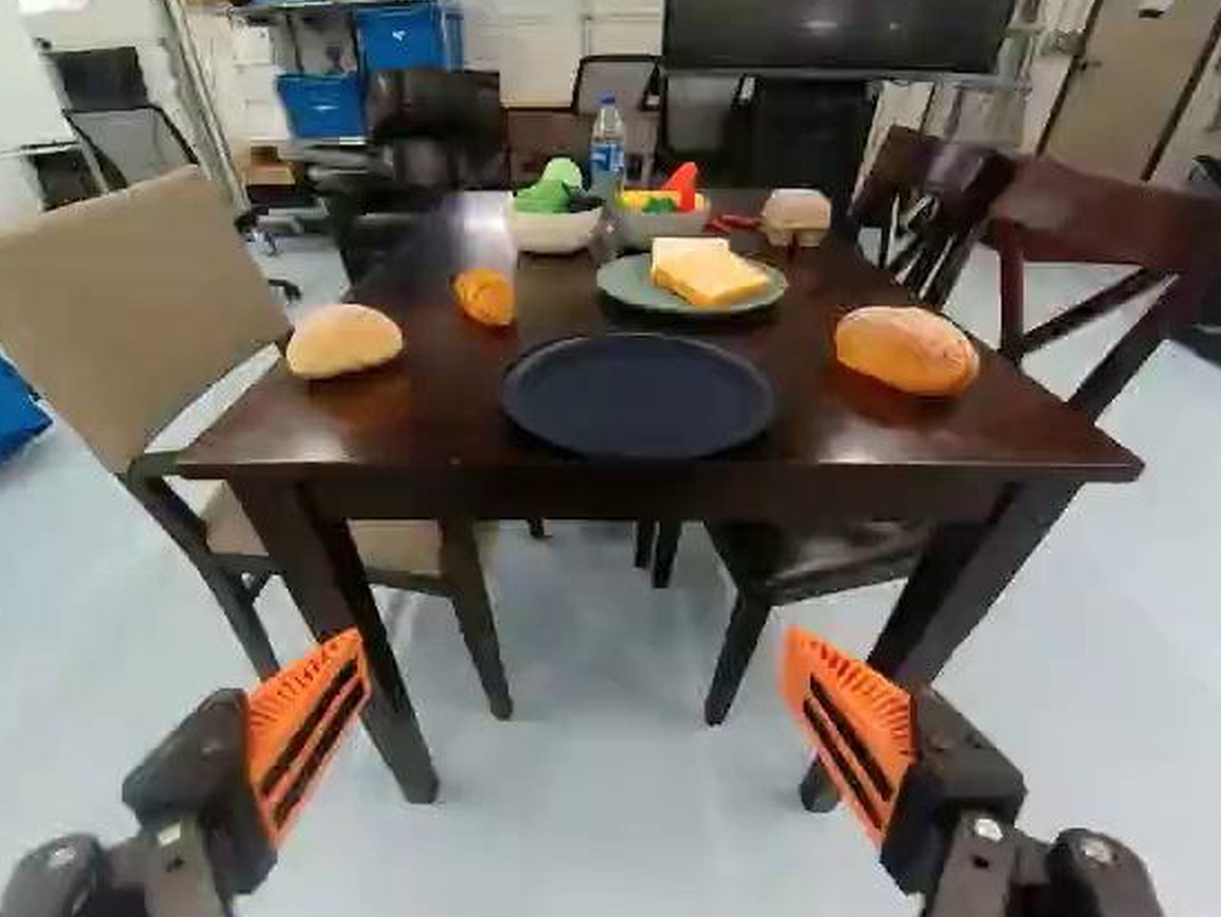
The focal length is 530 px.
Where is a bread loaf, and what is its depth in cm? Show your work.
Location: (906, 351)
Edges: (841, 320), (974, 376)
Size in the image = sqrt((974 - 841)^2 + (376 - 320)^2) = 144 px
Actual size ≈ 13.2 cm
Distance from the camera = focal length * actual size / size in the image = 530 * 13.2 / 144 = 48.6 cm
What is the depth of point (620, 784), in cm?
93.1
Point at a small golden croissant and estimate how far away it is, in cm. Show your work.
Location: (482, 296)
Edges: (456, 298), (516, 298)
Size in the image = 516 - 456 = 60 px
Actual size ≈ 7.5 cm
Distance from the camera = focal length * actual size / size in the image = 530 * 7.5 / 60 = 66.2 cm
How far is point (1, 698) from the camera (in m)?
1.05
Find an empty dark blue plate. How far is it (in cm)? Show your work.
Location: (640, 398)
Edges: (500, 396), (775, 396)
Size in the image = 775 - 500 = 275 px
Actual size ≈ 24.5 cm
Distance from the camera = focal length * actual size / size in the image = 530 * 24.5 / 275 = 47.2 cm
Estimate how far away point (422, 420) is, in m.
0.47
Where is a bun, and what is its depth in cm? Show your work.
Location: (347, 343)
Edges: (285, 351), (397, 327)
Size in the image = sqrt((397 - 285)^2 + (351 - 327)^2) = 115 px
Actual size ≈ 11.1 cm
Distance from the camera = focal length * actual size / size in the image = 530 * 11.1 / 115 = 51.2 cm
